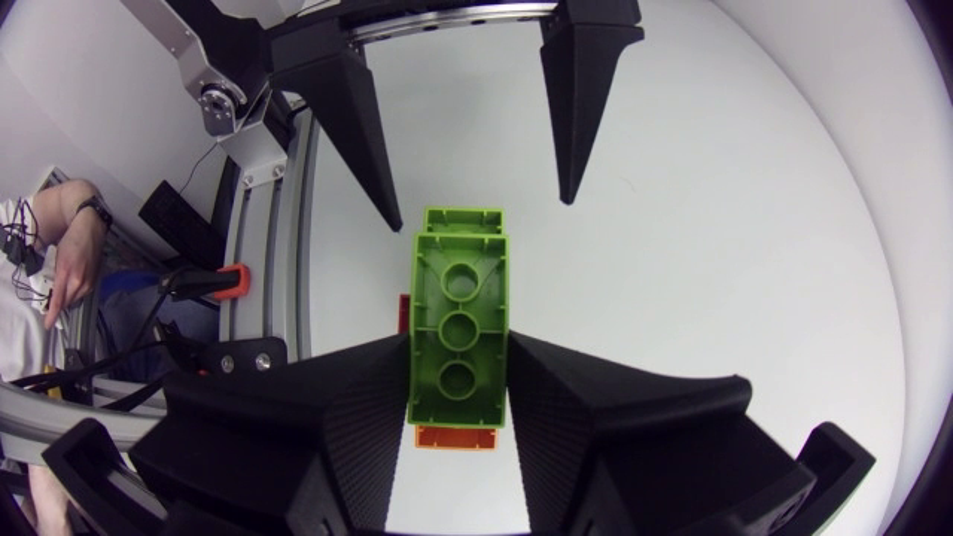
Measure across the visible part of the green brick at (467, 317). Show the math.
Physical size: about 3.3 cm
Endpoints: (411, 316), (507, 318)
Size in the image = sqrt((507 - 411)^2 + (318 - 316)^2) = 96 px
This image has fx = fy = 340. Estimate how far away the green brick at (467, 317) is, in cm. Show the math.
Distance from the camera = focal length * physical size / size in the image = 340 * 3.3 / 96 = 11.7 cm
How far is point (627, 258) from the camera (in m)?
0.27
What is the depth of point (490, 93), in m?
0.36
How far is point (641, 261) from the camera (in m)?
0.27
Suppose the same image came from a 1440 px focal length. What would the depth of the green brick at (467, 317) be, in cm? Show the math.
Distance from the camera = focal length * physical size / size in the image = 1440 * 3.3 / 96 = 49.5 cm
